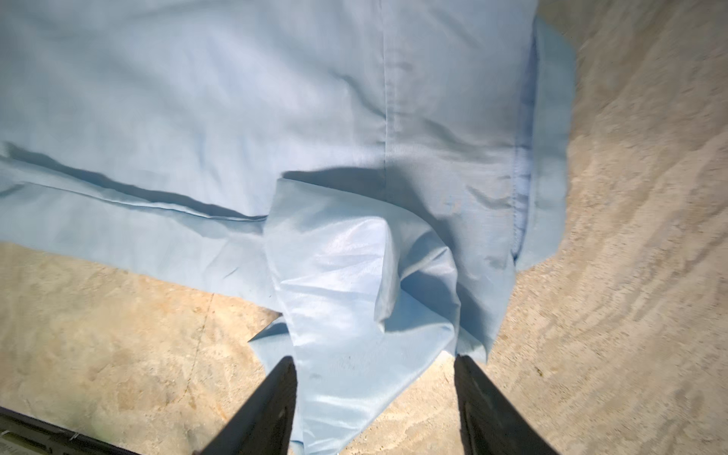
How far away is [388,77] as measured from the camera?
212mm

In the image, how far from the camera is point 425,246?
0.625 feet

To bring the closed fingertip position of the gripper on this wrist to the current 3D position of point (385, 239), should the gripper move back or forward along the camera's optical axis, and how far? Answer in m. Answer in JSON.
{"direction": "forward", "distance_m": 0.072}

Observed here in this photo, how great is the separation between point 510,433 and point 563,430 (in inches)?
9.43

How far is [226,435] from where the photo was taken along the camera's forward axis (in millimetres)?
62

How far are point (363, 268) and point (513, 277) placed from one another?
122 mm

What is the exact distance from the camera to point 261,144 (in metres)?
0.246

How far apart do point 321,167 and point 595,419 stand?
309mm

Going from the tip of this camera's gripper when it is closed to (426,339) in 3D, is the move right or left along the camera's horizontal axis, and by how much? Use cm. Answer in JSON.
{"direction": "right", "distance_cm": 4.1}

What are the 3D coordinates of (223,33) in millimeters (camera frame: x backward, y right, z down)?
(-239, -140, -167)

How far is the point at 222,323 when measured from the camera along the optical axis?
0.292 meters

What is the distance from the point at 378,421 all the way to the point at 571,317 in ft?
0.666

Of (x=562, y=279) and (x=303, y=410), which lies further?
(x=303, y=410)

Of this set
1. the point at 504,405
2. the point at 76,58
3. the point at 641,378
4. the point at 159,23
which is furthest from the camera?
the point at 76,58

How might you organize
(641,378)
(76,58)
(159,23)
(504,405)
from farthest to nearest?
(76,58) → (159,23) → (641,378) → (504,405)

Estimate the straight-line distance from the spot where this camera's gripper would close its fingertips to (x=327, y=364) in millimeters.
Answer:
172

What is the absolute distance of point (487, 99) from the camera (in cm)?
19.9

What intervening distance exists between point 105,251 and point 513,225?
43.8cm

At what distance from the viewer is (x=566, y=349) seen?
0.212 meters

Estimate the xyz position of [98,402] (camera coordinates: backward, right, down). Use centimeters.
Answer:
(-36.3, -39.0, 23.6)

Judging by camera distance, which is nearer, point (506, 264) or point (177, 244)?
point (506, 264)

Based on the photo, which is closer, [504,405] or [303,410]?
[504,405]

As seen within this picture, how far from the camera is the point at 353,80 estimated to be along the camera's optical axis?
0.716ft

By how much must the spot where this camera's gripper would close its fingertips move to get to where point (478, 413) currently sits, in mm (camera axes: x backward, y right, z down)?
(16, 33, 4)

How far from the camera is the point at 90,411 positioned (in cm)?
37.0

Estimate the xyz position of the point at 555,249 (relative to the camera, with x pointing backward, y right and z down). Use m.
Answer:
(-0.193, 0.137, 0.018)

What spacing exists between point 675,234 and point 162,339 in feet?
1.693
